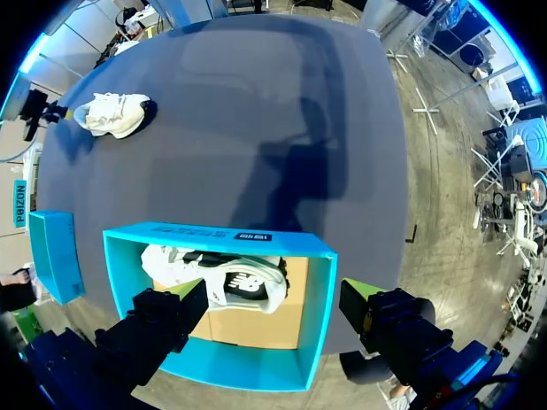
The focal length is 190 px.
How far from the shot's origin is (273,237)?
11.25 inches

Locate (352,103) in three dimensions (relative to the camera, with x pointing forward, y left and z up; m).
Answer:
(0.354, -0.179, 0.233)

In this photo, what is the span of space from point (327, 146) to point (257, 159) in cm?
14.3

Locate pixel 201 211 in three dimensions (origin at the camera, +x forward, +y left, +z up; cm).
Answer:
(35.7, 14.5, -1.2)

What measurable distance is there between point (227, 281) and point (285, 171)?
23.1 centimetres

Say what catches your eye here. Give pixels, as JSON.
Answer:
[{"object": "shoe", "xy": [224, 281]}]

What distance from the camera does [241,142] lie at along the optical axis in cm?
35.5

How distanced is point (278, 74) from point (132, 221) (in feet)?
1.594

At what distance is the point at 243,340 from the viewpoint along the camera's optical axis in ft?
1.165

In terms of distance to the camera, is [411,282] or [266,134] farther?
[411,282]

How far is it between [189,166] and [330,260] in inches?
12.54

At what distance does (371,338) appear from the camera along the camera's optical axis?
61 mm

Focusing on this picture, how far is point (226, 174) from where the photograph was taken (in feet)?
1.168

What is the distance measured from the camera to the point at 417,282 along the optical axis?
1.159 meters

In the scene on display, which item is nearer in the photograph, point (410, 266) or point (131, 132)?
point (131, 132)

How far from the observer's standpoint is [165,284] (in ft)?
0.922

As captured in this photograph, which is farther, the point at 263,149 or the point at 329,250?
the point at 263,149

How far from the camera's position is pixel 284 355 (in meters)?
0.332
